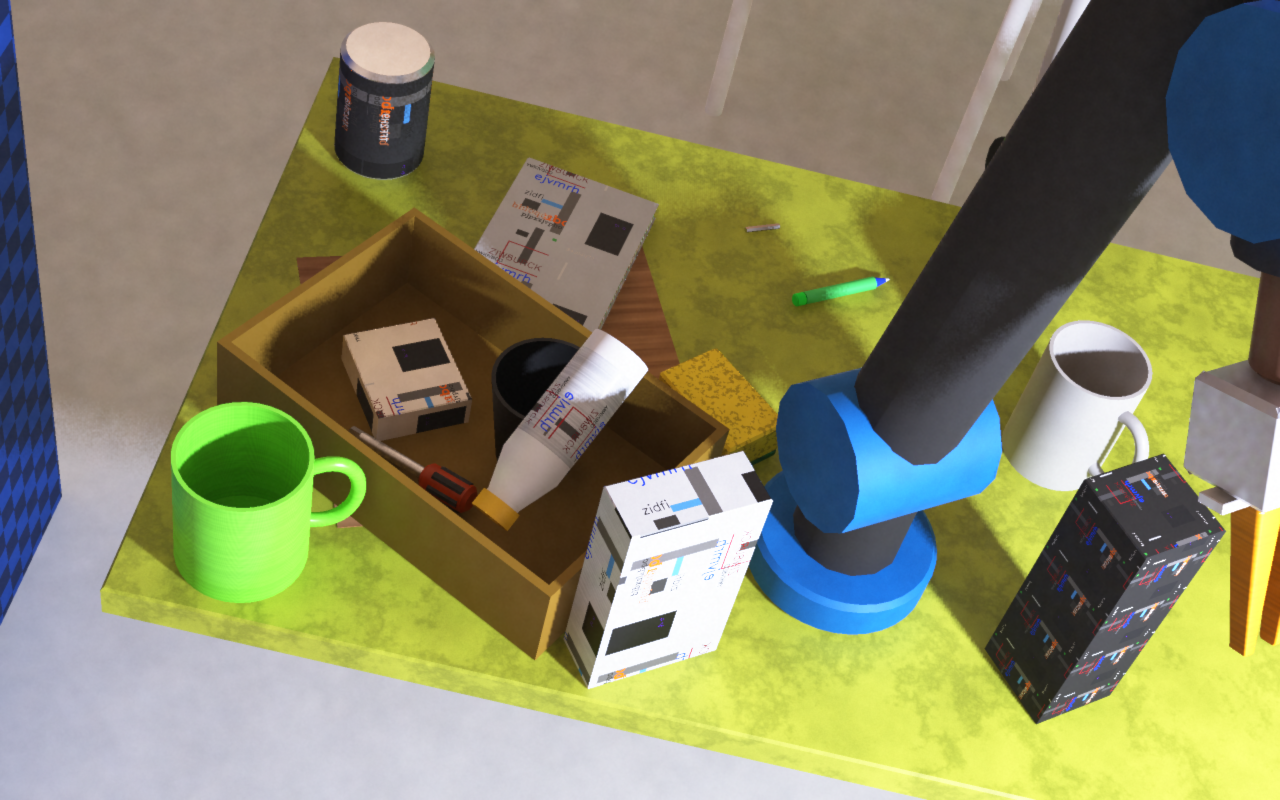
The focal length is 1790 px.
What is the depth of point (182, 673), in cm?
200.1
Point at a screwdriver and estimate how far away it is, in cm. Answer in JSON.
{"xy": [428, 475], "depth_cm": 125.3}
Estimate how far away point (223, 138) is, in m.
2.572
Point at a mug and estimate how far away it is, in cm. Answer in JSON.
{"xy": [248, 475], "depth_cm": 122.2}
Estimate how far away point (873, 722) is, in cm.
121.4
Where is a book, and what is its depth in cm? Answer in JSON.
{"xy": [568, 239], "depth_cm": 144.2}
